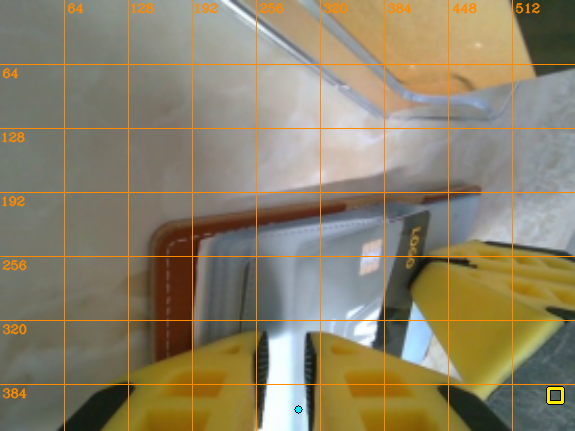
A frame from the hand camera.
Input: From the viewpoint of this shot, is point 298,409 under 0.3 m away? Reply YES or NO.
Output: YES
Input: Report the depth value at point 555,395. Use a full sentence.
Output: Looking through the camera, point 555,395 is about 0.099 m away.
